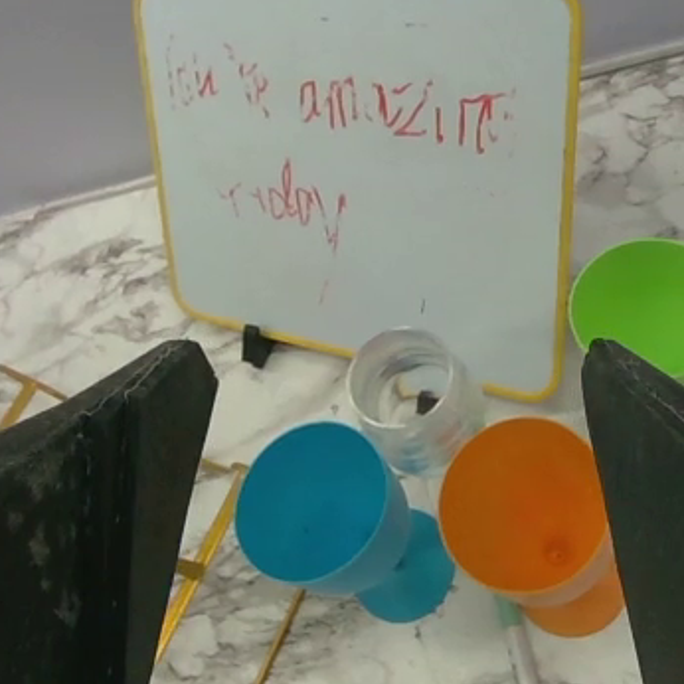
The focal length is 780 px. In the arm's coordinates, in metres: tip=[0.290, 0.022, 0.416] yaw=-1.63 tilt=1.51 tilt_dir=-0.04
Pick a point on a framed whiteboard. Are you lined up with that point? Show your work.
Framed whiteboard: pixel (364, 135)
Going straight down, the gripper lands at: (604, 672)
Gap right in the image ≈ -0.099 m
Gap up in the image ≈ 0.310 m
Image right, in the arm's axes = (cos(yaw), sin(yaw)) = (cos(-1.63), sin(-1.63)) = (-0.059, -0.998)
Image up, in the arm's axes = (-sin(yaw), cos(yaw)) = (0.998, -0.059)
Move = gap right · image right + gap up · image up = -0.099 · (-0.059, -0.998) + 0.310 · (0.998, -0.059) = (0.315, 0.081) m
Goal = tip + move = (0.290, 0.022) + (0.315, 0.081) = (0.605, 0.103) m
Length of the move = √(0.315² + 0.081²) = 0.325 m
Lined up (within 0.02 m)? 0.325 ≥ 0.02, so no
